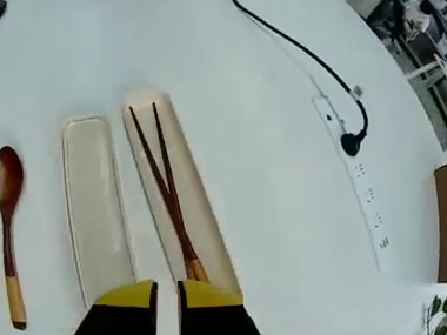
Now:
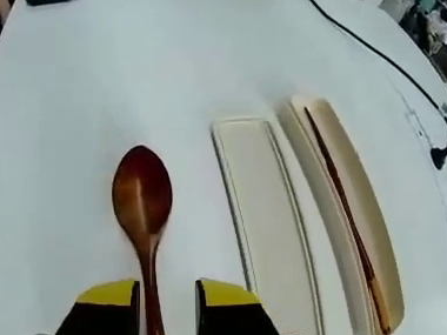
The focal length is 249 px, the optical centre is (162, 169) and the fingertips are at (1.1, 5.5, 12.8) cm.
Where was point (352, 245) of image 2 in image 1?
[171, 229]
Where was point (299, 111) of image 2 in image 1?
[126, 109]
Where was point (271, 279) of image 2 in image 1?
[91, 248]
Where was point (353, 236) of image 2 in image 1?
[172, 221]
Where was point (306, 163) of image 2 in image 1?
[135, 156]
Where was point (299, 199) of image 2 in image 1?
[123, 186]
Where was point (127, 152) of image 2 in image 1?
out of view
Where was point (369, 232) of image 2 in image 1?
[199, 218]
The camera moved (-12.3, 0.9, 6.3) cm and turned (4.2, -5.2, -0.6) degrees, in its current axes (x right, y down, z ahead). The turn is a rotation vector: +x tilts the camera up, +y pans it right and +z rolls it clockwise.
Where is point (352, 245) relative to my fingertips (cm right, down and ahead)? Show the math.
In image 1: (171, 229)
Lens distortion: too large to triangulate
Estimated depth ≈ 14.6 cm
Right of the camera ≈ 14.8 cm
Down from the camera ≈ 5.9 cm
Offset = (right, down, depth) - fingertips = (14.8, 5.9, 14.6) - (1.1, 5.5, 12.8) = (13.7, 0.4, 1.8) cm
Between the fingers? no
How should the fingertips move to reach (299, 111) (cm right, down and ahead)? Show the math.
In image 1: (126, 109)
Lens distortion: too large to triangulate
Estimated depth ≈ 20.1 cm
Right of the camera ≈ 12.7 cm
Down from the camera ≈ -5.5 cm
Offset = (right, down, depth) - fingertips = (12.7, -5.5, 20.1) - (1.1, 5.5, 12.8) = (11.6, -11.0, 7.3) cm
Between the fingers? no
